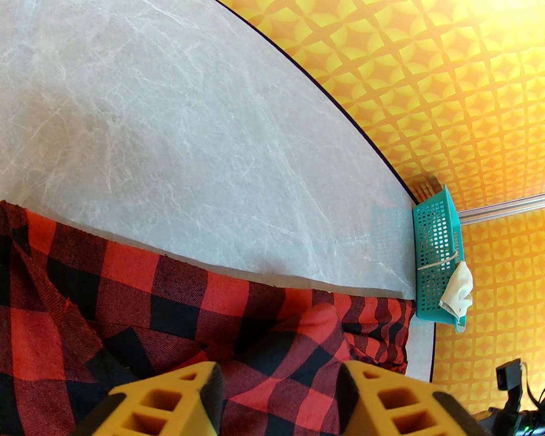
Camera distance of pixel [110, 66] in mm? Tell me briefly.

163 mm from the camera.

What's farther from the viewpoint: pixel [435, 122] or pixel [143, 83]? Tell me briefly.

Pixel [435, 122] is farther.

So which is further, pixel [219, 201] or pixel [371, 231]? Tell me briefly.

Pixel [371, 231], by depth.

